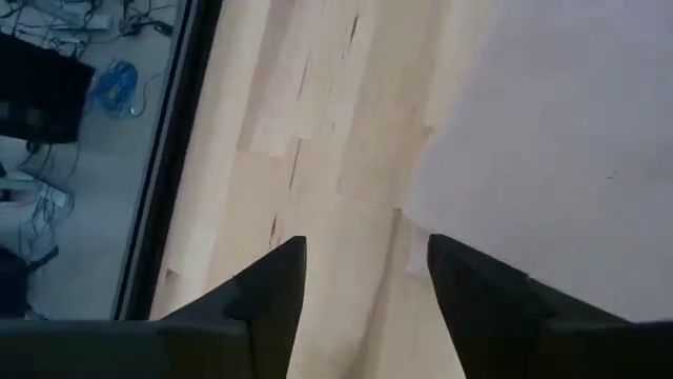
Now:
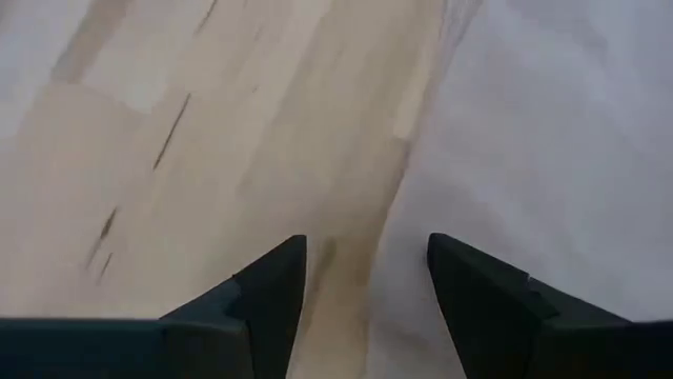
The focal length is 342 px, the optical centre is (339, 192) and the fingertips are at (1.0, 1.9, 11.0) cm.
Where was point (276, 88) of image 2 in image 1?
[345, 121]
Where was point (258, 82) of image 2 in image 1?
[334, 121]
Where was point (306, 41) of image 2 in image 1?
[358, 84]
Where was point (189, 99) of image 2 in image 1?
[301, 142]
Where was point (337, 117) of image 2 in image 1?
[385, 127]
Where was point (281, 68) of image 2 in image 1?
[346, 107]
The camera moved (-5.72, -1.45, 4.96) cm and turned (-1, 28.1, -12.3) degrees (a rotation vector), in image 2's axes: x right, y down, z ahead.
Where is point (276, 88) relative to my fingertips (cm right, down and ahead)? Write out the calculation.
Match in image 1: (345, 121)
Lens distortion: small
Without the rotation = (345, 121) rotated by (1, -28.1, 12.3) degrees = (184, 90)
Parallax in x = 184 - 276 = -92 px
Pixels from centre = 184 - 339 = -155 px
Depth = (focal length * move right - pixels from centre * move ahead) / parallax = (342 * (-5.72) - (-155) * 4.96) / (-92) = (-1956.24 - (-768.8)) / (-92) = -1187.44 / (-92) = 12.9 cm
Right of the camera = (x - centre x) * depth / focal length = (276 - 339) * 12.9 / 342 = -2.4 cm
Down from the camera = (y - centre y) * depth / focal length = (88 - 192) * 12.9 / 342 = -3.9 cm
From the fingertips = (right, down, depth) - fingertips = (-2.4, -3.9, 12.9) - (1.0, 1.9, 11.0) = (-3.4, -5.8, 1.9) cm
Between the fingers? no
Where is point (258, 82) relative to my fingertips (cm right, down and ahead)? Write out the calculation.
Match in image 1: (334, 121)
Lens distortion: small
Without the rotation = (334, 121) rotated by (1, -28.1, 12.3) degrees = (171, 86)
Parallax in x = 171 - 258 = -87 px
Pixels from centre = 171 - 339 = -168 px
Depth = (focal length * move right - pixels from centre * move ahead) / parallax = (342 * (-5.72) - (-168) * 4.96) / (-87) = (-1956.24 - (-833.28)) / (-87) = -1122.96 / (-87) = 12.9 cm
Right of the camera = (x - centre x) * depth / focal length = (258 - 339) * 12.9 / 342 = -3.1 cm
Down from the camera = (y - centre y) * depth / focal length = (82 - 192) * 12.9 / 342 = -4.1 cm
From the fingertips = (right, down, depth) - fingertips = (-3.1, -4.1, 12.9) - (1.0, 1.9, 11.0) = (-4.1, -6.0, 1.9) cm
Between the fingers? no
